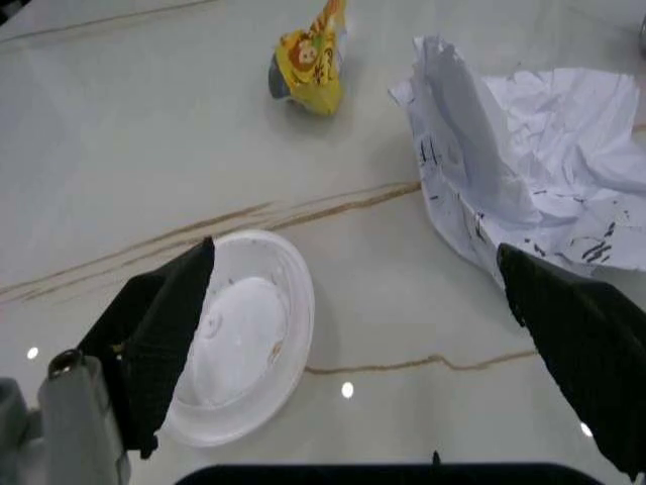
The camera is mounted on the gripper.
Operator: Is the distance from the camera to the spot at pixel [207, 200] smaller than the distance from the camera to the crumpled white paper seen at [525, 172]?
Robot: No
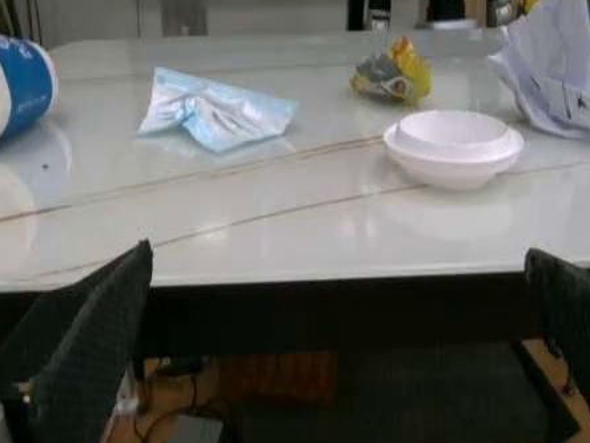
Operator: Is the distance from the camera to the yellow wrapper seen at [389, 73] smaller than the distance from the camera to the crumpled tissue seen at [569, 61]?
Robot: No
